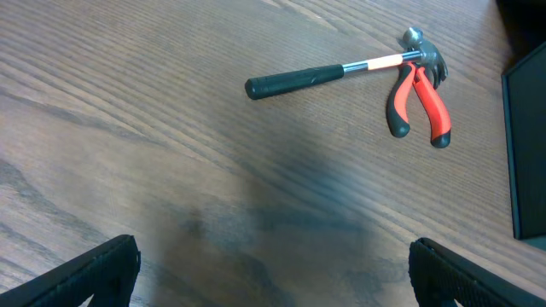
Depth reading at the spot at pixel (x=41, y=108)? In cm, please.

18.7 cm

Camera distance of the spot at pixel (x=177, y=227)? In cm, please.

16.8 cm

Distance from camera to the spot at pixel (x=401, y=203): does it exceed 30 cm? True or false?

false

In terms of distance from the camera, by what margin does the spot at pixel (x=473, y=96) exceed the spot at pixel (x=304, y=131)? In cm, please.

5.0 cm

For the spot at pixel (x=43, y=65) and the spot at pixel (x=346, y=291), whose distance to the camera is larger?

the spot at pixel (x=43, y=65)

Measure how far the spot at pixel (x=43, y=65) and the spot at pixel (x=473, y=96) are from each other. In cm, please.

36.7 cm

